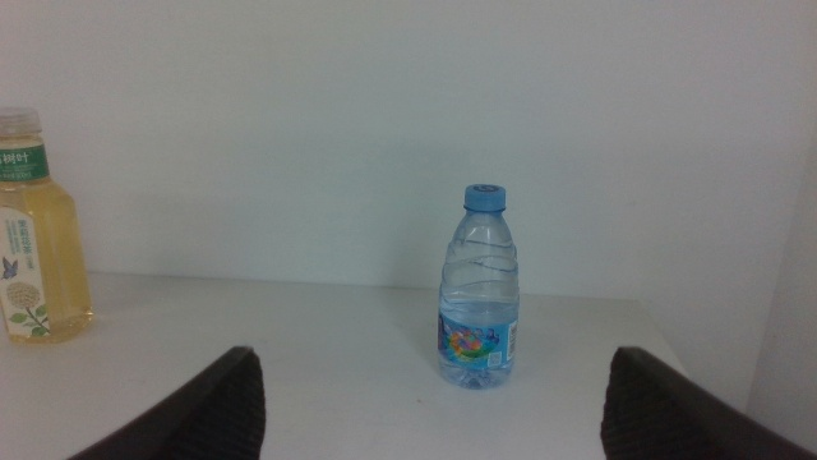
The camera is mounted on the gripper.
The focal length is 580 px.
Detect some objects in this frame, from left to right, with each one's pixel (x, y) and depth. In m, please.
1. yellow tea bottle: [45, 297], 0.514 m
2. clear plastic water bottle: [479, 291], 0.458 m

